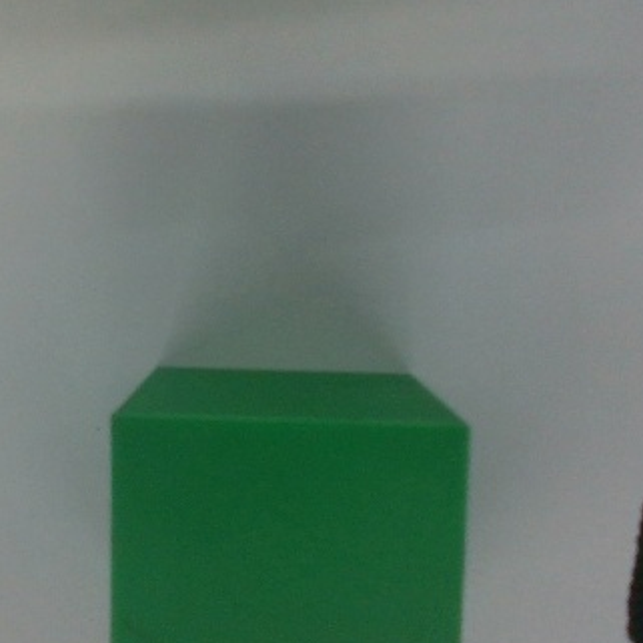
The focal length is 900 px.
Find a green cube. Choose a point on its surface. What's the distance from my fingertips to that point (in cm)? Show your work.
Where the fingertips would meet: pixel (278, 579), depth ≈ 11.9 cm
Green cube: pixel (291, 469), depth ≈ 13.4 cm
Ahead = object depth - fingertip depth = 13.4 - 11.9 = 1.5 cm
Right of the fingertips ≈ 0.2 cm
Down from the fingertips ≈ -1.3 cm
Distance = √(ahead² + right² + down²) = √(1.5² + 0.2² + (-1.3)²) = 2.0 cm
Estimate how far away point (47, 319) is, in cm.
17.1
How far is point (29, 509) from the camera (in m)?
0.17
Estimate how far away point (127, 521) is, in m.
0.14
